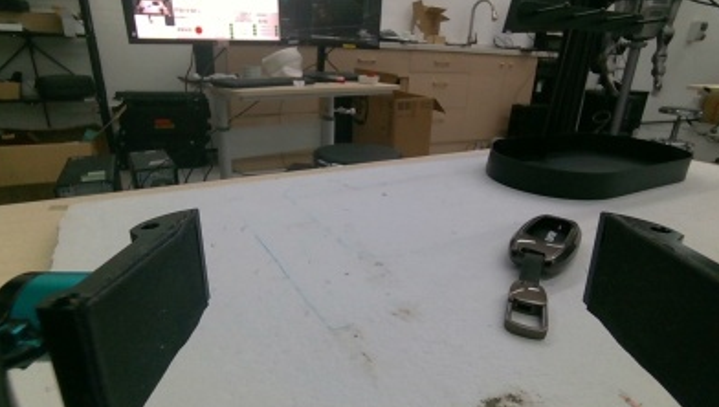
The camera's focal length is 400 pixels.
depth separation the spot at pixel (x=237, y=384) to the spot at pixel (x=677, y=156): 36.9 centimeters
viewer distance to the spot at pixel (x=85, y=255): 26.0 centimeters
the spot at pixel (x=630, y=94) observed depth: 355.4 centimeters
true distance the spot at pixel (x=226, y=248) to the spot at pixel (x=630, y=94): 424.5 centimeters
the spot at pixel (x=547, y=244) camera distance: 27.0 centimeters
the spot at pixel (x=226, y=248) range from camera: 28.3 centimeters
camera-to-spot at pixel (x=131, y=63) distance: 275.9 centimeters
